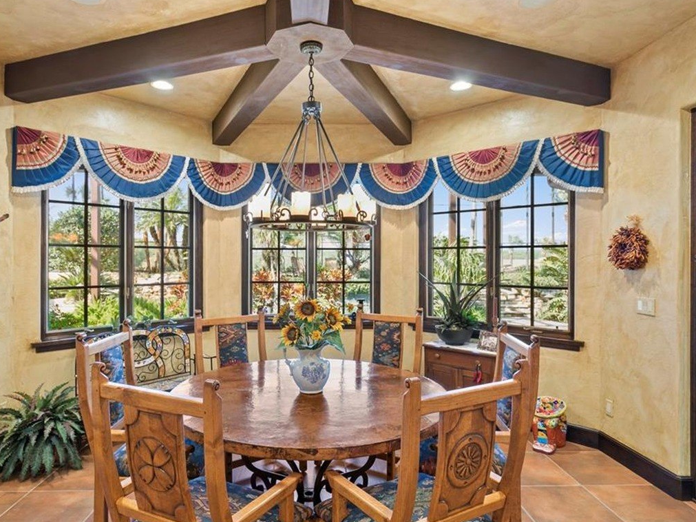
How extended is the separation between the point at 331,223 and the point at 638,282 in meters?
2.23

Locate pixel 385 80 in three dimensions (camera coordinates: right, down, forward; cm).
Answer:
(29, -141, 344)

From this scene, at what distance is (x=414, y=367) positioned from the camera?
2.99 meters

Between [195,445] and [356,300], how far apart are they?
269cm

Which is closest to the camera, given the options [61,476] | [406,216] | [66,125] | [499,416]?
[499,416]

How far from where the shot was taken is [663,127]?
111 inches

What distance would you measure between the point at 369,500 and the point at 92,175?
126 inches

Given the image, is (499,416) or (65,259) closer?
(499,416)

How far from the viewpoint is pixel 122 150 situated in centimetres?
359

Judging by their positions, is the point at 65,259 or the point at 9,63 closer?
the point at 9,63

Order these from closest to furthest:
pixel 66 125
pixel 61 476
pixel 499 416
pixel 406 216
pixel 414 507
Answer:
pixel 414 507 < pixel 499 416 < pixel 61 476 < pixel 66 125 < pixel 406 216

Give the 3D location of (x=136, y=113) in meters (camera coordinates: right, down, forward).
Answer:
(-1.86, -1.29, 3.77)

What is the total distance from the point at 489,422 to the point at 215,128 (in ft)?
12.2

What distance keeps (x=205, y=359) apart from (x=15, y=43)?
9.39 ft

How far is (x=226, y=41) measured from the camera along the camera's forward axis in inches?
94.5

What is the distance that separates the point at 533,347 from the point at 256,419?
3.80ft

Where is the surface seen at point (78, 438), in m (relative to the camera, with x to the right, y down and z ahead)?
(-1.94, 1.27, 3.07)

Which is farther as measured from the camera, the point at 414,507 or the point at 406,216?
the point at 406,216

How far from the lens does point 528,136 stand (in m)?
3.74

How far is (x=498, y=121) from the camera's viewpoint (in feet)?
12.8

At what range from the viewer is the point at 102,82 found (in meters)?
2.73

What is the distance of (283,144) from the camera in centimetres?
434

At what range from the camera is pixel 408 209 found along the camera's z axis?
14.6 feet
